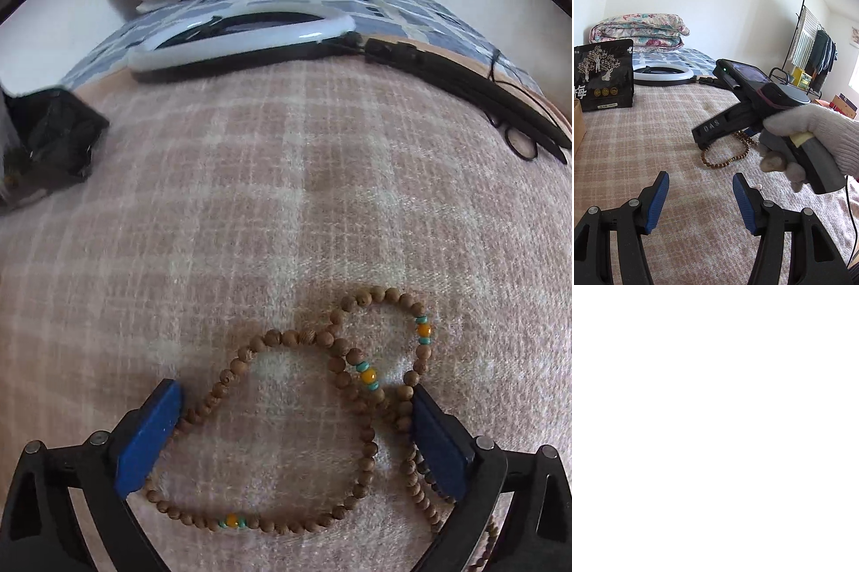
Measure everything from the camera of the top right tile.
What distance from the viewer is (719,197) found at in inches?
6.91

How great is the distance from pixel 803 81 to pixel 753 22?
1143 mm

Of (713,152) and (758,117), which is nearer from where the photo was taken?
(758,117)

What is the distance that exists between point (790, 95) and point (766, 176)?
5.80 inches

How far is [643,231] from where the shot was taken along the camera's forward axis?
57mm

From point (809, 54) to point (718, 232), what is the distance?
7.924ft

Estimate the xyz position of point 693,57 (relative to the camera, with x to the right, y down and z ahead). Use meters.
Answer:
(-0.152, -0.604, 0.895)

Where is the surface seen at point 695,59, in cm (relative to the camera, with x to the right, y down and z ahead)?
(-13.3, -57.4, 87.1)

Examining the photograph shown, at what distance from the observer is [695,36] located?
1.24 meters

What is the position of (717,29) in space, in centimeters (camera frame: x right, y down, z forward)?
(5.4, -127.2, 126.5)

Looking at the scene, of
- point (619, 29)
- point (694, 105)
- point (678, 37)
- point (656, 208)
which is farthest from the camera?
point (678, 37)

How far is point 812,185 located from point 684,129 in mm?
217

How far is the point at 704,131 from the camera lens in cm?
16.8

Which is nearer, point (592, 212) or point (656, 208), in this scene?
point (592, 212)

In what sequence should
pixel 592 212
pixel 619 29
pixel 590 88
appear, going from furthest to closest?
pixel 619 29 > pixel 590 88 > pixel 592 212

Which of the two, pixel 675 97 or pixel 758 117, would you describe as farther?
pixel 675 97

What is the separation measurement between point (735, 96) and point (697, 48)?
130.7 cm

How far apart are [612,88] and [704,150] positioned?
8.49 inches

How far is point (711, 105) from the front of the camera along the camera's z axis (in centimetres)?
35.3

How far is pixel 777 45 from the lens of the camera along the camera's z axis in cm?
169.8

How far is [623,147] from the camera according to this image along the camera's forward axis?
183 millimetres

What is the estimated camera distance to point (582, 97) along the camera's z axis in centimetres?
18.6

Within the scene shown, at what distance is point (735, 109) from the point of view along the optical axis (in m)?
0.14
